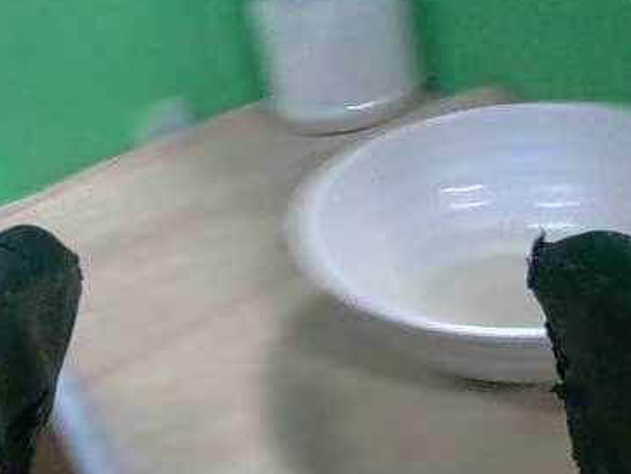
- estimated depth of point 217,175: 474 mm
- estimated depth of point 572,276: 93 mm
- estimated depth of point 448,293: 314 mm
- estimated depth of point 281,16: 472 mm
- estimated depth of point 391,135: 333 mm
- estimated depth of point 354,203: 317 mm
